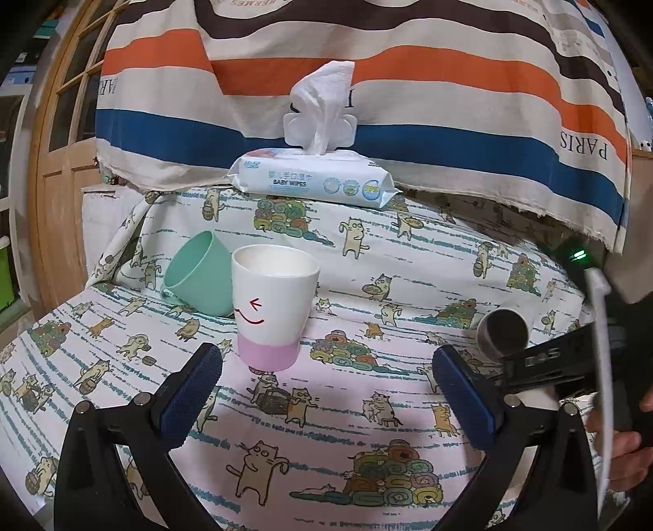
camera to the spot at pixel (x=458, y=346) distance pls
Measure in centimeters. 31.0 cm.
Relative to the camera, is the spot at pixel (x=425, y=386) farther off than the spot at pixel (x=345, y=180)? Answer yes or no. No.
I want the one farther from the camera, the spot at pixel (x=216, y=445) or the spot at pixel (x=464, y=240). The spot at pixel (x=464, y=240).
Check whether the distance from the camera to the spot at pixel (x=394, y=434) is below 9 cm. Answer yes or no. No.
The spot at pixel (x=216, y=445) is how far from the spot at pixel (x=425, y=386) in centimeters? 21.1 cm.
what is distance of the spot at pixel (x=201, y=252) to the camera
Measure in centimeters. 31.0 cm.
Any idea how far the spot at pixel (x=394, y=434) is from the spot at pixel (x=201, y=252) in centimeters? 31.0 cm.
